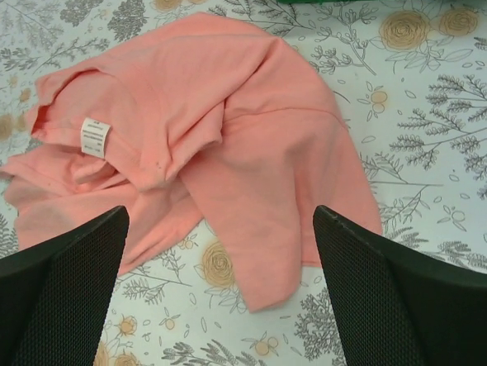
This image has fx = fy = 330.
Question: L/R offset to the cloth at (x=229, y=134) from the tips, in mm? No need to be exact. Positive means right.
Answer: 6

Question: how far ahead of the gripper tips is the cloth at (x=229, y=134) along its axis
In mm, please. No need to be exact.
Answer: 119

